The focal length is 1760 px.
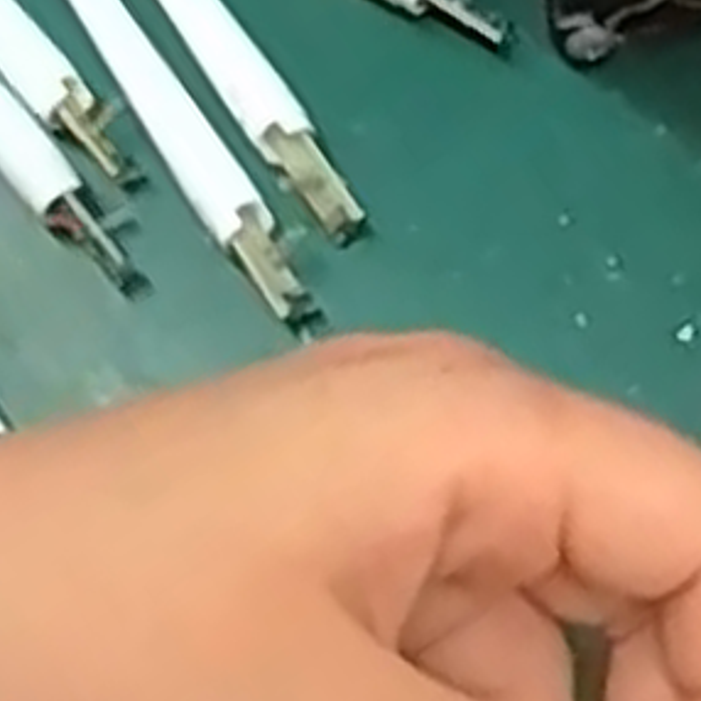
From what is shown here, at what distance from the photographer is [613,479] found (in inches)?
8.15

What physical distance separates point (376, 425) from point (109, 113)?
151 millimetres

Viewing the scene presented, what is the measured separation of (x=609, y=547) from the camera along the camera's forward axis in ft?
0.692

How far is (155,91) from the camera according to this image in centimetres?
33.4

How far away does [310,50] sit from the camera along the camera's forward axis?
1.121ft

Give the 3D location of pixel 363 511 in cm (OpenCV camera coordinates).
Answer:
(0.2, 1.8, 19.9)

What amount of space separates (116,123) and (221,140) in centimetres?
2.1

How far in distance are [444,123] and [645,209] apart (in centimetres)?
4.2

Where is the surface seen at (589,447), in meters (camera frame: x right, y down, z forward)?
(0.028, 0.011, 0.206)

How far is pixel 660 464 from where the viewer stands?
8.21 inches

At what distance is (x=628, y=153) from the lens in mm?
323

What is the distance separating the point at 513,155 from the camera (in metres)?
0.326

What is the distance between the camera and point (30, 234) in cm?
33.7

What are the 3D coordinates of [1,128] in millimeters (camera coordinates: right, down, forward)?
(-65, -42, 333)

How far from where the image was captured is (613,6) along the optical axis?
0.321 m

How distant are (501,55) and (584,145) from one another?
0.025 m
